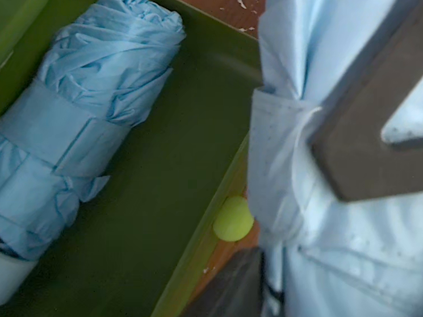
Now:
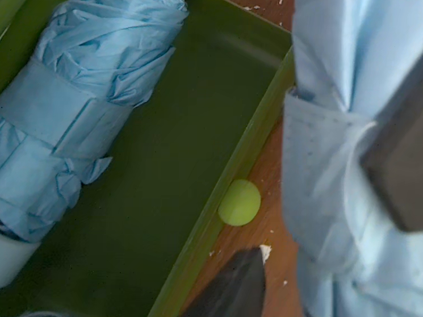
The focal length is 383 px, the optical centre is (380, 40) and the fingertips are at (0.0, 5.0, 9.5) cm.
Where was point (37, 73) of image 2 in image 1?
[40, 94]
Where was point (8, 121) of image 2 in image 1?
[11, 141]
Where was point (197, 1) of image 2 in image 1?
[194, 24]
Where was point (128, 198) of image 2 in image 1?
[125, 216]
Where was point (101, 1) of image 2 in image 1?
[102, 25]
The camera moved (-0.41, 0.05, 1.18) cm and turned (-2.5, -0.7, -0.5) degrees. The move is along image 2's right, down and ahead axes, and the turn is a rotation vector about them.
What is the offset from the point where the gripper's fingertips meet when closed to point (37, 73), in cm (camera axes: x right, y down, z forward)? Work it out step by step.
Same point in image 1: (40, 94)
Lens distortion: small, but non-square pixels can throw off triangulation
Depth by eye ≈ 19.9 cm
Right of the camera ≈ -17.8 cm
Down from the camera ≈ 1.5 cm
Offset = (right, down, depth) − fingertips = (-17.8, 1.5, 19.9) − (0.0, 5.0, 9.5) = (-17.8, -3.5, 10.4) cm
Between the fingers? no
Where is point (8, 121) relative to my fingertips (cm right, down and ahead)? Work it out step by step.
Same point in image 1: (11, 141)
Lens distortion: small, but non-square pixels can throw off triangulation
Depth by eye ≈ 19.2 cm
Right of the camera ≈ -18.7 cm
Down from the camera ≈ 3.7 cm
Offset = (right, down, depth) − fingertips = (-18.7, 3.7, 19.2) − (0.0, 5.0, 9.5) = (-18.7, -1.3, 9.7) cm
Between the fingers? no
